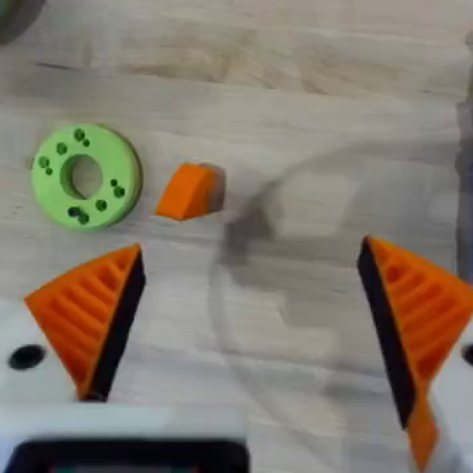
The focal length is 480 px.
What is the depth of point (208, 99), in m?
0.41
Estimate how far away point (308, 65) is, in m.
0.40
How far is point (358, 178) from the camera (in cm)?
39.6
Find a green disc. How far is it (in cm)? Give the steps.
Pixel: (80, 142)
Endpoints: (32, 177), (139, 177)
Size in the image = 139 − 32 = 107 px
Actual size ≈ 9.2 cm
Depth = focal length × actual size ÷ size in the image = 480 × 9.2 ÷ 107 = 41.3 cm
